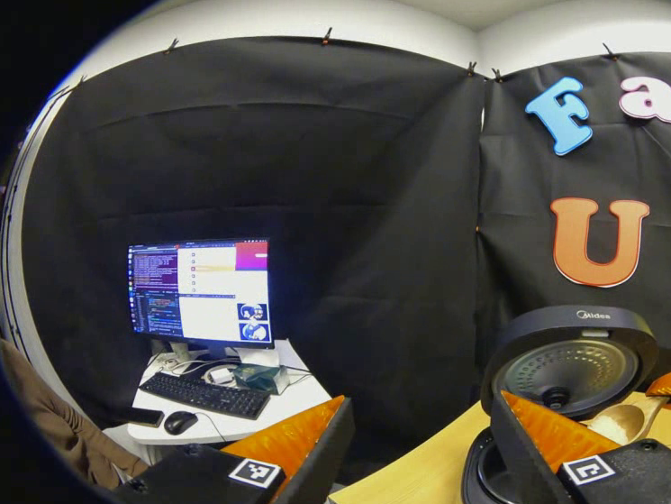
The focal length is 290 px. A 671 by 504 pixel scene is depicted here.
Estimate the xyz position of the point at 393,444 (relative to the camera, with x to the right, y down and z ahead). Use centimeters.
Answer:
(17.3, 91.7, 93.2)

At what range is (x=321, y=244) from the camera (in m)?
0.891

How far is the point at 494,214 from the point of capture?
0.901 meters

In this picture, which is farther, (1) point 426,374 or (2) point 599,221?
(1) point 426,374

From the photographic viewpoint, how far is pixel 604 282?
20.16 inches

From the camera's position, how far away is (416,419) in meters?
0.932

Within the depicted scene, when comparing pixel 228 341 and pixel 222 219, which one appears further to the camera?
pixel 222 219

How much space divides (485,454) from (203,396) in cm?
57.8

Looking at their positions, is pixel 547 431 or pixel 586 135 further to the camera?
pixel 586 135

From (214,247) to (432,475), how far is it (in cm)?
69.7

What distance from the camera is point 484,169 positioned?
960mm

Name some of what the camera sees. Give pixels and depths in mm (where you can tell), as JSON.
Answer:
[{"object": "monitor", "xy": [202, 291], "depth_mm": 615}, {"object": "wooden spoon", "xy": [618, 423]}, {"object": "mouse", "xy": [179, 423]}, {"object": "keyboard", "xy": [203, 394], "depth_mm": 533}, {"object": "rice cooker", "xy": [494, 490]}]

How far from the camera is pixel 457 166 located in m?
0.948

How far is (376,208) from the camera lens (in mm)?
915

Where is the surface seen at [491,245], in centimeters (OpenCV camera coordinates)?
(54.0, -3.4, 89.1)

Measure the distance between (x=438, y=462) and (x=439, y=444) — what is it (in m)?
0.058

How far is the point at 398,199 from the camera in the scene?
0.925m

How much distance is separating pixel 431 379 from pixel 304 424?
1006mm
